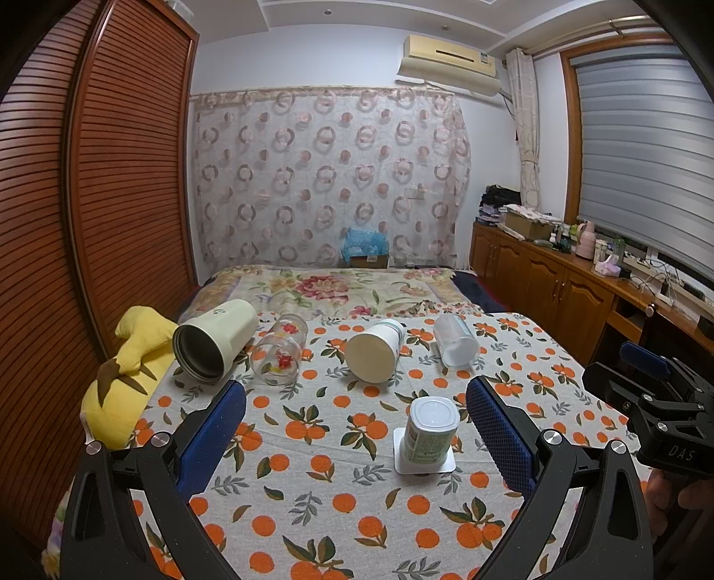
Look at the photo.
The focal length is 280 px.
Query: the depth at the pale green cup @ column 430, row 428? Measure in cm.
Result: approximately 21.3 cm
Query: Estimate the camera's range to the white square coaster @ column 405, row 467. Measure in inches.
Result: approximately 9.2 in
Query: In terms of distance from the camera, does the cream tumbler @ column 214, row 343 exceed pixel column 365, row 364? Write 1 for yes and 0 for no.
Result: 0
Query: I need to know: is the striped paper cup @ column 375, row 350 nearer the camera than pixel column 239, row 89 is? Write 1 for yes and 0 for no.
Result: 1
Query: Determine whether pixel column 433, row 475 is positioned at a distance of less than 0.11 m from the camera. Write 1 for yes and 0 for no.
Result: 0
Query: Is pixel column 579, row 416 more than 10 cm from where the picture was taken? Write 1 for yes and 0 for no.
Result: 1
